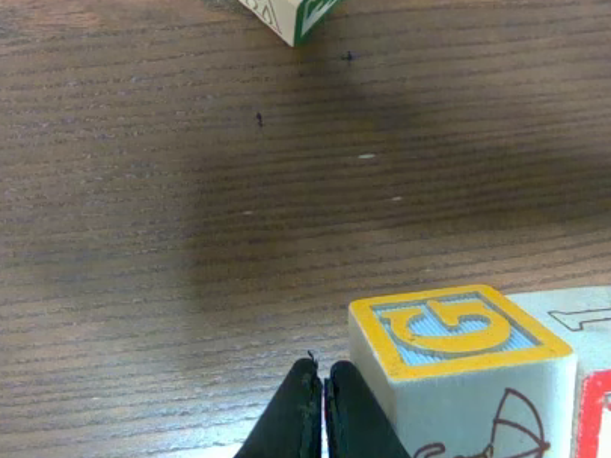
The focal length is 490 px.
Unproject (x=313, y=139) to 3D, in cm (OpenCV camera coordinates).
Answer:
(0.3, -3.0, 16.6)

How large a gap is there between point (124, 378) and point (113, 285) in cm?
2.9

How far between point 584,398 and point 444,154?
104mm

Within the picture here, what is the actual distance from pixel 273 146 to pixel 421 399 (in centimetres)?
10.7

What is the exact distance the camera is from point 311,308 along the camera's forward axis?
0.532 ft

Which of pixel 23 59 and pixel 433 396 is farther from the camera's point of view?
pixel 23 59

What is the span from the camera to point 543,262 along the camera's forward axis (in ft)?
0.56

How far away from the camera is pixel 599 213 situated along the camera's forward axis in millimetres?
173

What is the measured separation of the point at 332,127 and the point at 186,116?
1.92 inches

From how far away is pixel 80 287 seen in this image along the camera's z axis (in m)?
0.16

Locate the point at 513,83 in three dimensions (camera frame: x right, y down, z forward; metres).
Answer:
(0.076, -0.053, 0.173)

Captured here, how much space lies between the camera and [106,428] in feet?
0.51

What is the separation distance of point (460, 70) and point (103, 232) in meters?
0.13

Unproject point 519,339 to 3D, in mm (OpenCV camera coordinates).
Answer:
(38, 19, 85)

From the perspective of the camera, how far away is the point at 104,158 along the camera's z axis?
160 millimetres

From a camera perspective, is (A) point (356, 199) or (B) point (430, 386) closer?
(B) point (430, 386)

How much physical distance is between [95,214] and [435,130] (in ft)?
0.38

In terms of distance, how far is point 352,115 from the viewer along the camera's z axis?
0.17 meters

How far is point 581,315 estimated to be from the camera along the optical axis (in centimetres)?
10.1

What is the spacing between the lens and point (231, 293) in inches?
6.32
